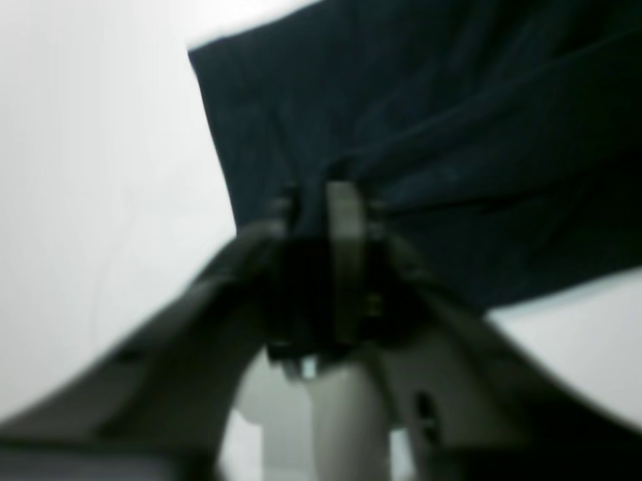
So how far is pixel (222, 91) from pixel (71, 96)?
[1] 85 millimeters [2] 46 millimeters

[1]

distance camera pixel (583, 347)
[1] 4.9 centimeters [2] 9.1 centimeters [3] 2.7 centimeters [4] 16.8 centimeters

[4]

